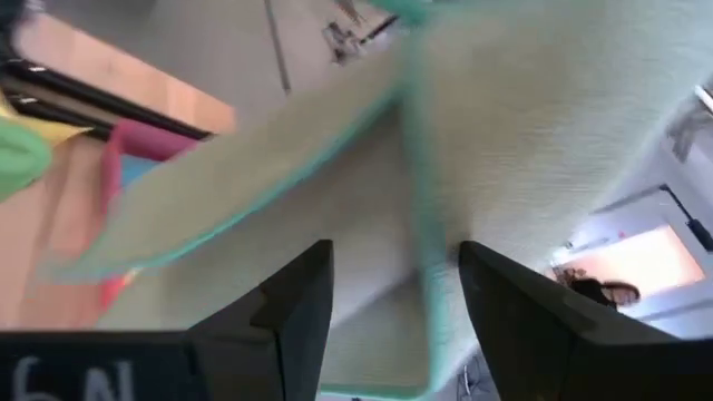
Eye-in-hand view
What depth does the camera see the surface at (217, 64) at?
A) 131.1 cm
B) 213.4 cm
B)
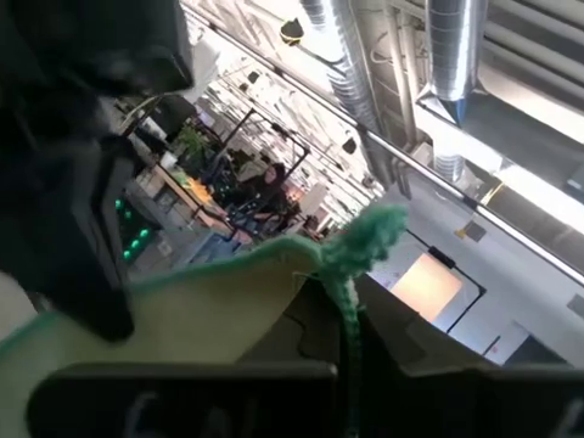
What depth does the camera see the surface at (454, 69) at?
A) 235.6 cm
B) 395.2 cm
A)
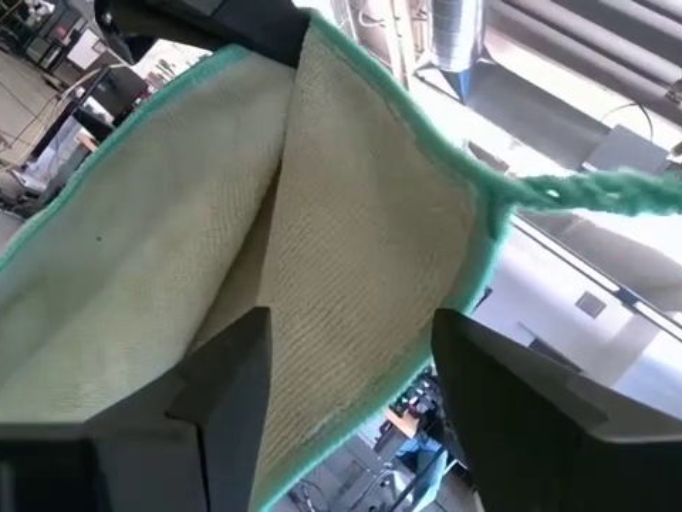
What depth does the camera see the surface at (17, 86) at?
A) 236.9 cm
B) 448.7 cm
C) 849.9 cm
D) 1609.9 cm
B)
